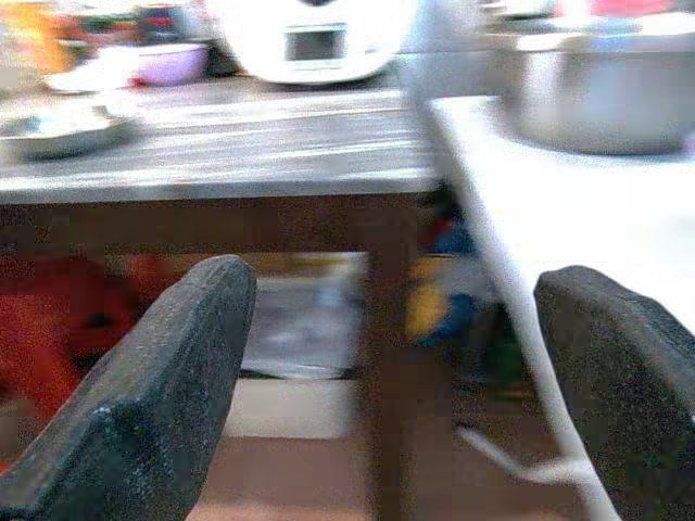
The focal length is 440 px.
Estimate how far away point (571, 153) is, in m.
0.425
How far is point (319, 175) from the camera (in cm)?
38.9
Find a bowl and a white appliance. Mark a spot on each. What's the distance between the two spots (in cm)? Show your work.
Bowl: pixel (169, 64), depth ≈ 82.6 cm
White appliance: pixel (286, 40), depth ≈ 72.5 cm
Offset in the image plane ≈ 23.3 cm
Depth offset = 82.6 - 72.5 = 10.1 cm
Distance = √(offset in the image plane² + depth offset²) = √(23.3² + 10.1²) = 25.4 cm
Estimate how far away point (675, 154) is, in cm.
40.8
